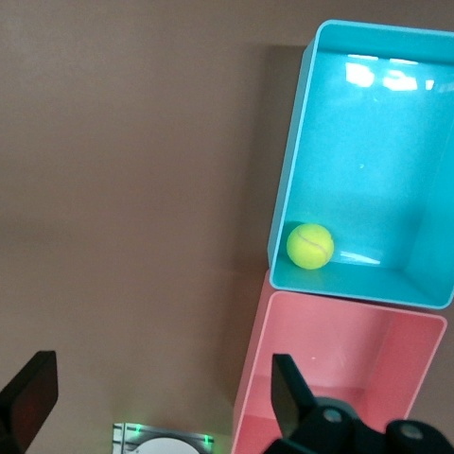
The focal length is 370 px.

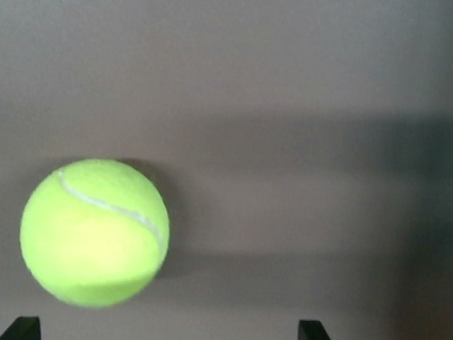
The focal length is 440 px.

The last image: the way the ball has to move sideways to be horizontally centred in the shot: right.
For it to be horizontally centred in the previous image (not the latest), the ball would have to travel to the left.
